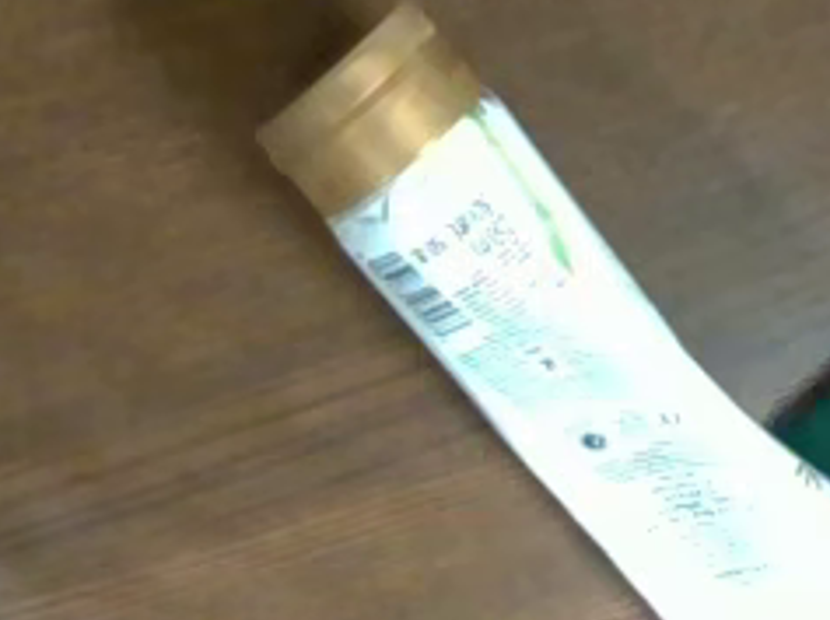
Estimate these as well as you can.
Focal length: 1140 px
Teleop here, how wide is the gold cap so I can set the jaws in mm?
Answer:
25 millimetres
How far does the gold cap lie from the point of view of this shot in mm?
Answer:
239 millimetres
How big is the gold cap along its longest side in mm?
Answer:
44 millimetres
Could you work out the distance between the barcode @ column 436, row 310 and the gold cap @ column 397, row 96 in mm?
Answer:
49 millimetres
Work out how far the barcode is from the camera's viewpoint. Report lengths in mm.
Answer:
254 millimetres
